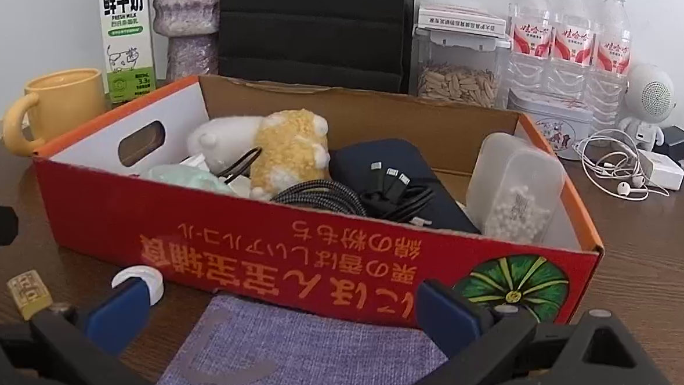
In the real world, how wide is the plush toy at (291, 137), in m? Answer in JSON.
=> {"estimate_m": 0.048}
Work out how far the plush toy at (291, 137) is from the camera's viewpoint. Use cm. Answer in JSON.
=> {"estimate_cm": 31.9}
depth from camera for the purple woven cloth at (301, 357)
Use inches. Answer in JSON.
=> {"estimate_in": 7.7}
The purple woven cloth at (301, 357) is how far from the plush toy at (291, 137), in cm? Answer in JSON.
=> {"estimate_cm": 17.0}
